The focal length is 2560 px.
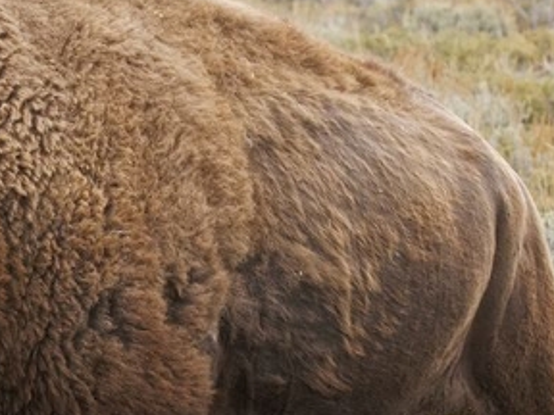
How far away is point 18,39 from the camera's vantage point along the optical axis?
691cm

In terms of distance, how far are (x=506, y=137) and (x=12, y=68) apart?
1198cm

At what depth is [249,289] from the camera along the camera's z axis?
7.06 meters

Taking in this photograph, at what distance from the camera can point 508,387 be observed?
8.68 meters

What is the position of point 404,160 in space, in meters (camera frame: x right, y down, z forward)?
(0.39, -0.15, 7.97)

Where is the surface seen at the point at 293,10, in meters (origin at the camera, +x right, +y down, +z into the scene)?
(0.21, -2.54, 33.27)

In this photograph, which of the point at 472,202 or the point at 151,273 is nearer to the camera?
the point at 151,273

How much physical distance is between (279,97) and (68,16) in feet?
2.63

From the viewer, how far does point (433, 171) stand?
8065mm

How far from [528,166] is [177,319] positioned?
443 inches

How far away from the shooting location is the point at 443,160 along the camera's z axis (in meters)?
8.19

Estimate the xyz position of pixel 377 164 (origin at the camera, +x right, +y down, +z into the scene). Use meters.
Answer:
(0.31, -0.13, 7.84)

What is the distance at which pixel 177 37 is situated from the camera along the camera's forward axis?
747cm

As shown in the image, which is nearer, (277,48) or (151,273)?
(151,273)

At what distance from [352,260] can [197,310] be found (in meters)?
1.02

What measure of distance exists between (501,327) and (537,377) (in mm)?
243

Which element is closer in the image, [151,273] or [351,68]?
[151,273]

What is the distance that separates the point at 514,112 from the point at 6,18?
14048 millimetres

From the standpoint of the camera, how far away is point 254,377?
283 inches

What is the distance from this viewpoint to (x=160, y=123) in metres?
6.89

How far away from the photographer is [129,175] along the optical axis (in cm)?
661
